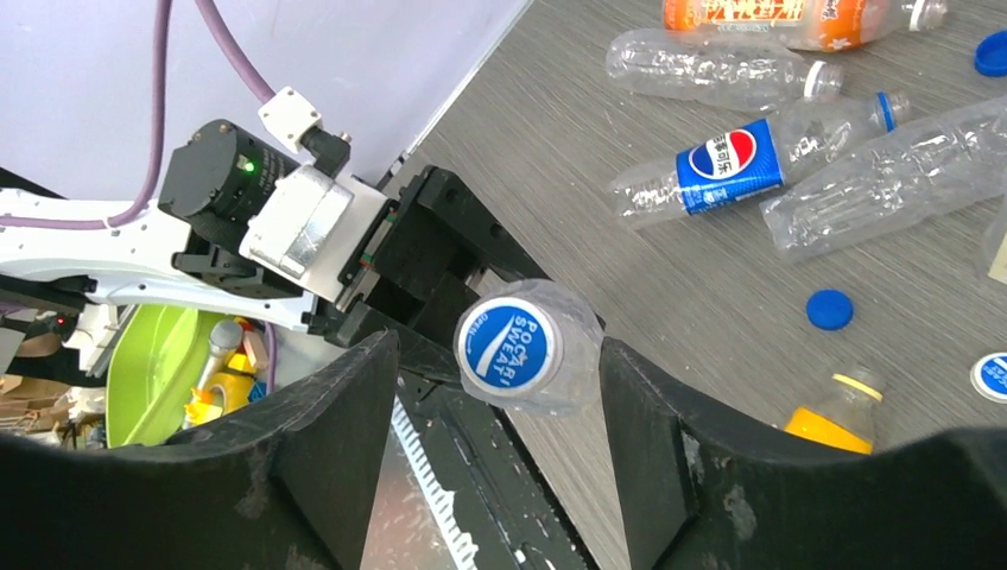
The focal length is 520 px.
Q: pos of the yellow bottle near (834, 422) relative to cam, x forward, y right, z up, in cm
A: (33.4, 21.6, -8.9)
